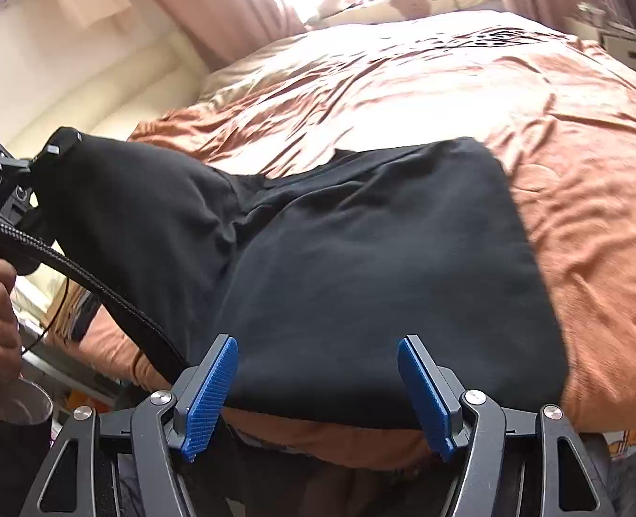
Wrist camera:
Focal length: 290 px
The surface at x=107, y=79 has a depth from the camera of 1.073m.
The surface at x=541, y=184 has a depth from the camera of 0.257m.
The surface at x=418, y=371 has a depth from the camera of 0.092m.
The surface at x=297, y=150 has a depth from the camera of 0.585m.
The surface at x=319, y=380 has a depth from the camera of 0.214m.
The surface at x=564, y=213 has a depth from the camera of 0.223m.
